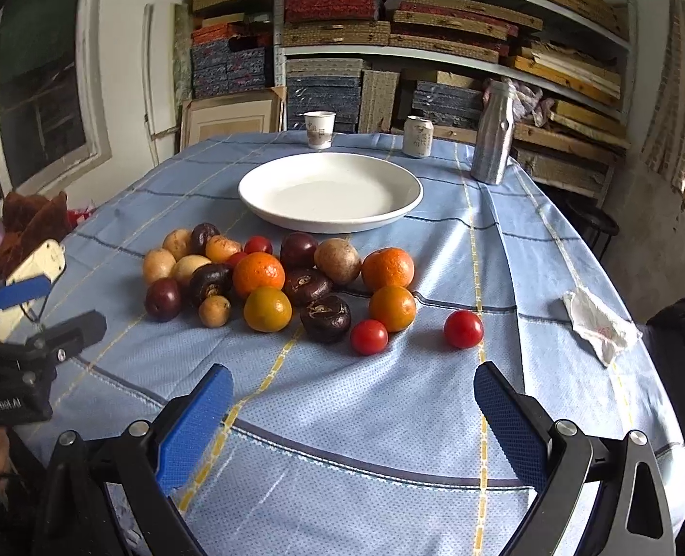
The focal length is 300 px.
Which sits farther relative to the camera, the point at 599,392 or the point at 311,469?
the point at 599,392

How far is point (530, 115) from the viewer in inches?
41.39

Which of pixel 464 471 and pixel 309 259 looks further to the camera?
pixel 309 259

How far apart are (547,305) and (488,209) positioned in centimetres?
20.3

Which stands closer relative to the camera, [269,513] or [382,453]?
[269,513]

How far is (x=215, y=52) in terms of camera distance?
1.253 m

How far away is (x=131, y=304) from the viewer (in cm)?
25.4

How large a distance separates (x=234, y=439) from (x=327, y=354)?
9.7 centimetres

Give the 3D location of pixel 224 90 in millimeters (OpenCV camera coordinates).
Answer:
(-703, -1099, 1398)

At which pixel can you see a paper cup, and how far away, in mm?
[319,129], 619 mm

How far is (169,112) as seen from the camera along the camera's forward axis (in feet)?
4.358

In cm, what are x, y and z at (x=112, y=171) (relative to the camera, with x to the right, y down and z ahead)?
(-115.8, -53.5, 108.9)

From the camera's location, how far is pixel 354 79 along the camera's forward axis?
1250 millimetres

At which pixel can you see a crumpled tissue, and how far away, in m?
(595, 327), 0.222 m

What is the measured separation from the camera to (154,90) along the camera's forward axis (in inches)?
45.36

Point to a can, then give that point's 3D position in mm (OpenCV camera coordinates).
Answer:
(417, 136), at (159, -306, 577)

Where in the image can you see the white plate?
(404,194)

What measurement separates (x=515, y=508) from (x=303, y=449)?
5.35 inches

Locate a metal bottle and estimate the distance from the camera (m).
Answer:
[494,133], 0.463 m

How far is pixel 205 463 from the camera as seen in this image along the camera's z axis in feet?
0.430

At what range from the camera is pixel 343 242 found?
268 millimetres

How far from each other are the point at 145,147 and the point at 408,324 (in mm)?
1710
